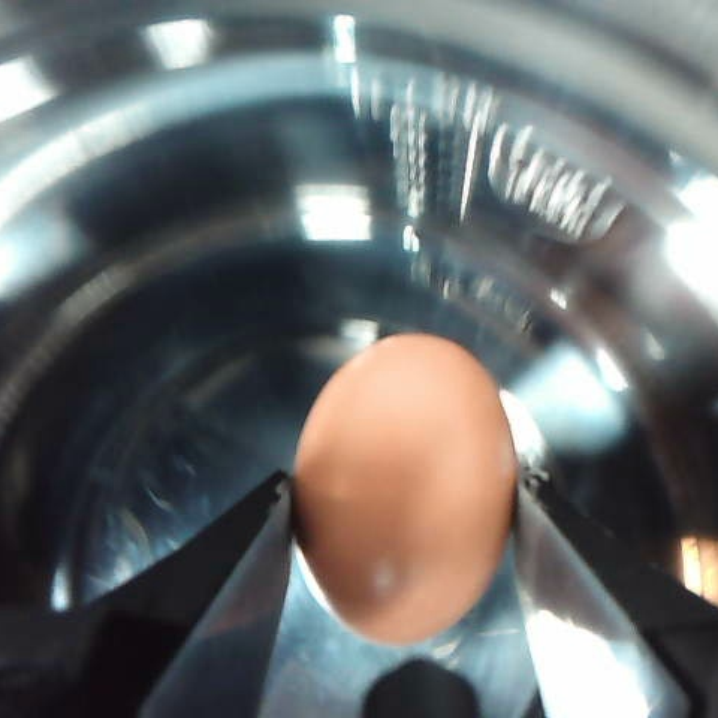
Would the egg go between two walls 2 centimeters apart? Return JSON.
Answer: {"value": false}
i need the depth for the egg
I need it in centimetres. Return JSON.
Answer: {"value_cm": 11.4}
